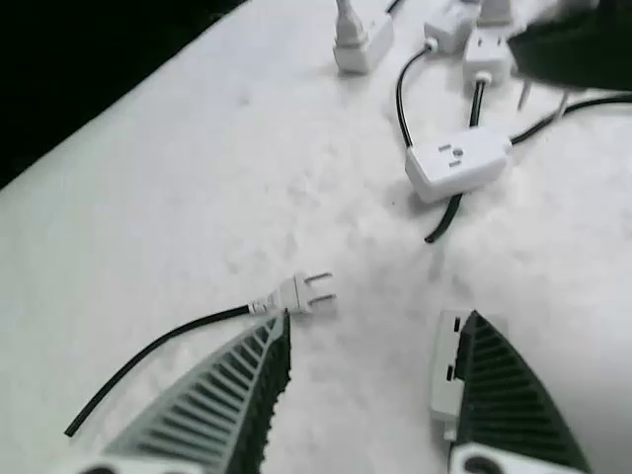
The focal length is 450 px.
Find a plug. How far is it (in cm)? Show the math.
Position in the image: (360, 48)
Endpoints: (337, 35), (392, 40)
Apparent span = sqrt((392 - 337)^2 + (40 - 35)^2) = 55 px
Real span: about 4.0 cm
Depth = focal length * real span / apparent span = 450 * 4.0 / 55 = 32.7 cm
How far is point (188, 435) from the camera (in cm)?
8.6
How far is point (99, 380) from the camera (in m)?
0.270
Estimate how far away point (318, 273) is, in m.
0.256
